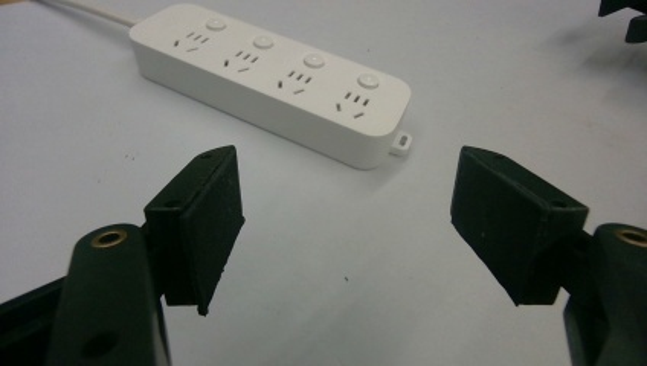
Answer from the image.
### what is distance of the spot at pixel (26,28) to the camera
0.282 m.

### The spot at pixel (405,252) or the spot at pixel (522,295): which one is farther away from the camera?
The spot at pixel (405,252).

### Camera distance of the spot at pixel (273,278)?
0.171 m.

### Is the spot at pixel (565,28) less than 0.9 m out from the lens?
Yes.

